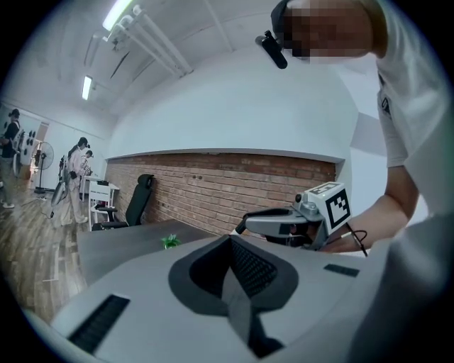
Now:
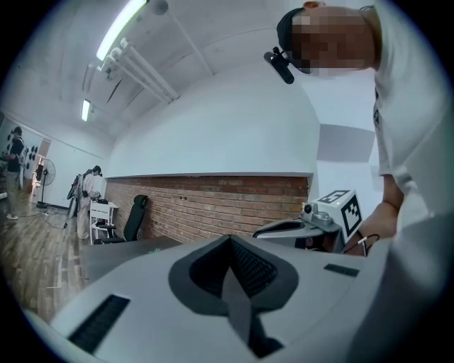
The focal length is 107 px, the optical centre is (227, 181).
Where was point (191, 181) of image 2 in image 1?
[208, 159]
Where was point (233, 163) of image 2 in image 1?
[264, 139]
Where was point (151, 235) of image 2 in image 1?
[157, 218]
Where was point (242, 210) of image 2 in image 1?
[268, 193]
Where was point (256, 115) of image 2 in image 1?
[287, 93]
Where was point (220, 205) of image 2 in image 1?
[242, 187]
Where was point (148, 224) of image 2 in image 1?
[153, 206]
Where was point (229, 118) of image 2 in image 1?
[257, 93]
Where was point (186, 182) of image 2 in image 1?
[202, 160]
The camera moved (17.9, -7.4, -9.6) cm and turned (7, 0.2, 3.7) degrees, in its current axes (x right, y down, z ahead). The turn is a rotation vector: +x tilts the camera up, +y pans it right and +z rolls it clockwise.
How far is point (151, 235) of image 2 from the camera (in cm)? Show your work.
Same point in image 1: (157, 218)
Lens distortion: too large to triangulate
Depth ≈ 113.2 cm
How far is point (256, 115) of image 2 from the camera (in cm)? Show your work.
Same point in image 1: (287, 93)
Lens distortion: too large to triangulate
Depth ≈ 80.3 cm
